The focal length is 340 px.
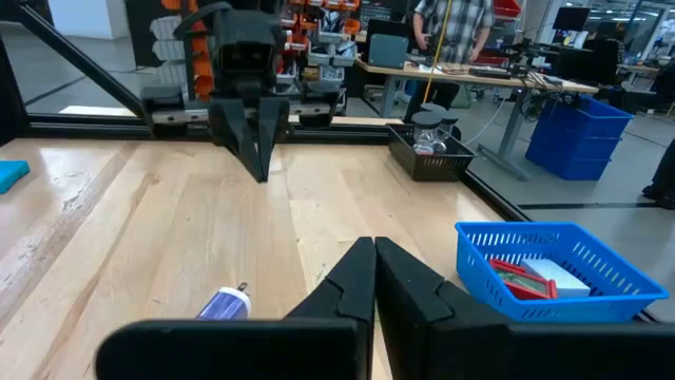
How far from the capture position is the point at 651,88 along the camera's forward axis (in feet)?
15.167

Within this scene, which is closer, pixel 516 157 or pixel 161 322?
pixel 161 322

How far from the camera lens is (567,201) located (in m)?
2.554

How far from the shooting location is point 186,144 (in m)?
0.601

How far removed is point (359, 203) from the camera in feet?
1.595

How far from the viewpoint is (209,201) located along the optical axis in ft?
1.471

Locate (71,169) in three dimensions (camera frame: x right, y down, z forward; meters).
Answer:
(-0.380, -0.031, 0.479)

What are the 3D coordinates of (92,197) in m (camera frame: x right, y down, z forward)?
(-0.308, 0.008, 0.423)

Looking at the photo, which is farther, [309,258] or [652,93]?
[652,93]

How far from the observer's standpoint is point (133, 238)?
0.366 m

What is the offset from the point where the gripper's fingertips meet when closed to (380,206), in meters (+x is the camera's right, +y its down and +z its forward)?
(0.048, 0.002, 0.374)

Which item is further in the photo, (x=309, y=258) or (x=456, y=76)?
(x=456, y=76)

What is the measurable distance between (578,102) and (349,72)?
6.386 ft

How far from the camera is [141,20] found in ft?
13.468

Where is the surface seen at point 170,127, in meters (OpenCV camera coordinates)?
(-0.163, -0.062, 0.328)

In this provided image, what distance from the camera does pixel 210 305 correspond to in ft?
0.869

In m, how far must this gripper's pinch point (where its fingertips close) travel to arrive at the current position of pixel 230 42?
0.241

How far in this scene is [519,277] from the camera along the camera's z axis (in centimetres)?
33.5

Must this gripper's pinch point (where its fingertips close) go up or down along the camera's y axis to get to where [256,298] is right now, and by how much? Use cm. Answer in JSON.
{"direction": "down", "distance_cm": 8.0}

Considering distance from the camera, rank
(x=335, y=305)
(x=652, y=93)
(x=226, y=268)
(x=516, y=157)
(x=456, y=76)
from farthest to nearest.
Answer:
(x=652, y=93) > (x=516, y=157) > (x=456, y=76) > (x=226, y=268) > (x=335, y=305)

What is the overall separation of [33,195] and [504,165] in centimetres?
312.2

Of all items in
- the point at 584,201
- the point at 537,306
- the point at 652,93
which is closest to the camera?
the point at 537,306

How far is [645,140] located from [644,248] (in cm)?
304.4

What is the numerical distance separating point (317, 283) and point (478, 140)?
346.8 cm

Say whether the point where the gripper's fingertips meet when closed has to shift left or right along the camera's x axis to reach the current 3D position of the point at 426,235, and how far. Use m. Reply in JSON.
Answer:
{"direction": "right", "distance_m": 0.101}

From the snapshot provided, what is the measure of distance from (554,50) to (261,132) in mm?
4478

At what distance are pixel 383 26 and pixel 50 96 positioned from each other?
2922 mm
